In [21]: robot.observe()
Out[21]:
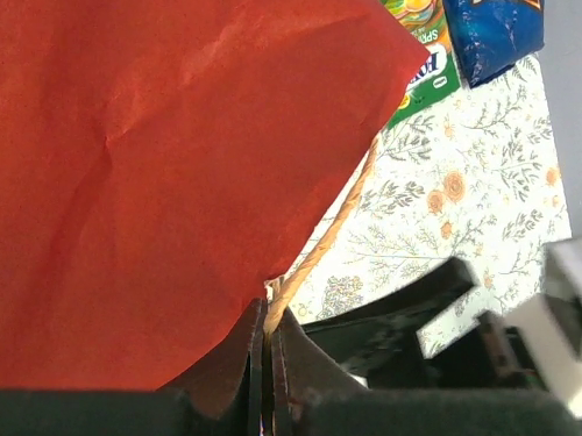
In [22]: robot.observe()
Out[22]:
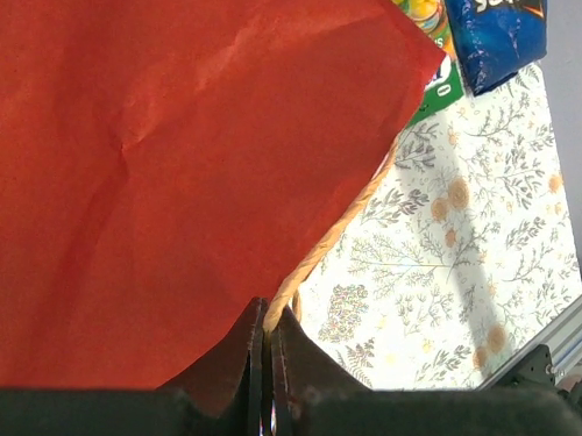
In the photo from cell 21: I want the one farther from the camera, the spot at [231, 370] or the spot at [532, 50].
spot at [532, 50]
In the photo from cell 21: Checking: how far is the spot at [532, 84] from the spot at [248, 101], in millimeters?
616
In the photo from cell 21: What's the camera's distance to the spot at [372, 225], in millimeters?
485
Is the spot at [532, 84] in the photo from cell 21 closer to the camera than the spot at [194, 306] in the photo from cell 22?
no
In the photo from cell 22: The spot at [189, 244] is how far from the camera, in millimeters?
157
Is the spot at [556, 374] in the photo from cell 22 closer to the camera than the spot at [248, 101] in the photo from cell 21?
no
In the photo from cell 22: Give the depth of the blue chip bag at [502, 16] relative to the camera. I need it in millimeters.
562
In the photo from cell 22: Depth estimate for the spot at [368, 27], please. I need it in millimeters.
169
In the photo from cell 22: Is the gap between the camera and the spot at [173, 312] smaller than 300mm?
yes
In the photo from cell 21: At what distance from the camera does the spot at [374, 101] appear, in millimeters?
180
